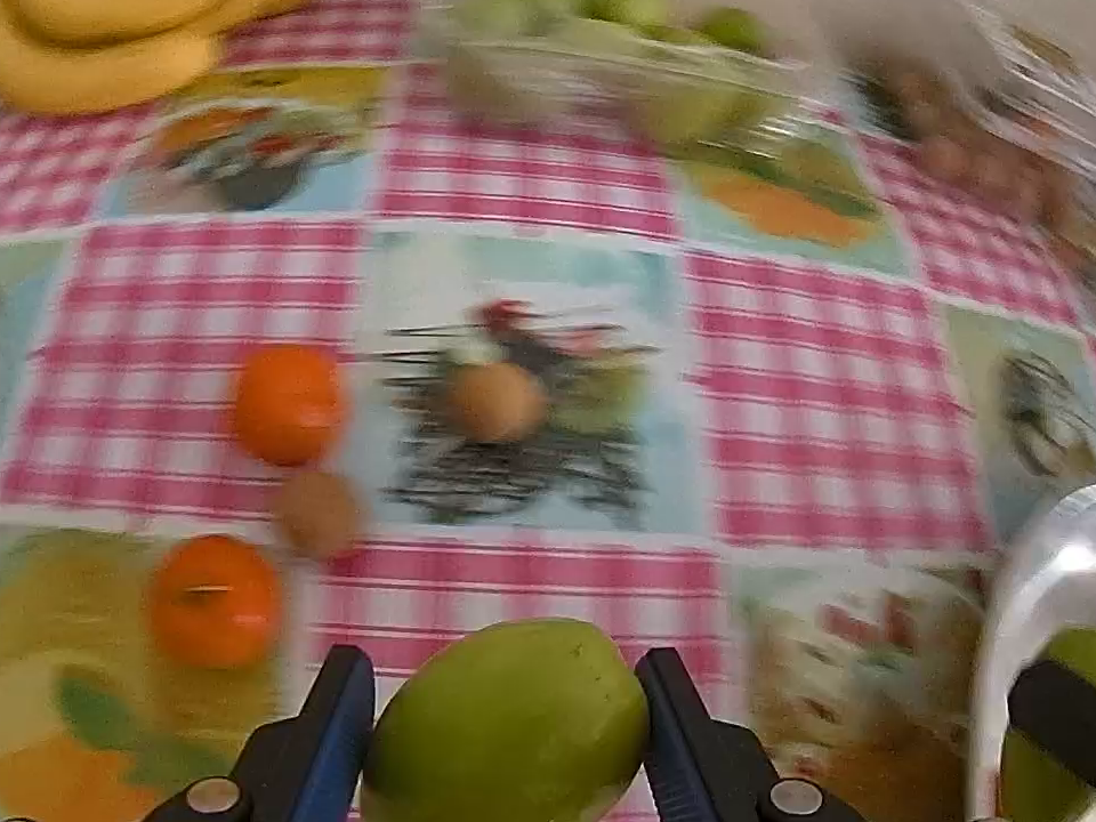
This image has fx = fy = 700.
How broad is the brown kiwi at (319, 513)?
About 1.0in.
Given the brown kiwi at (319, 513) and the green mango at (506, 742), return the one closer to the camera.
The green mango.
